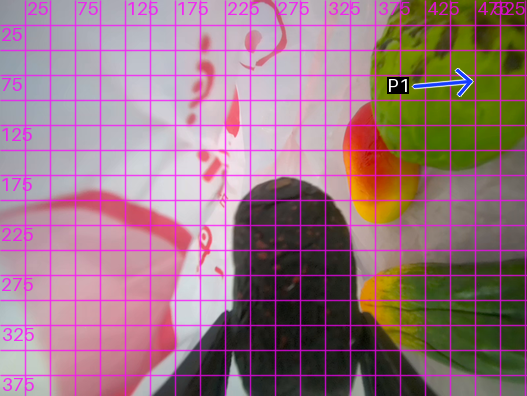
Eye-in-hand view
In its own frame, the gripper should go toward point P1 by 5.4 cm to the right and 8.7 cm up.
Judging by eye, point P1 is 6.6 cm from the camera.
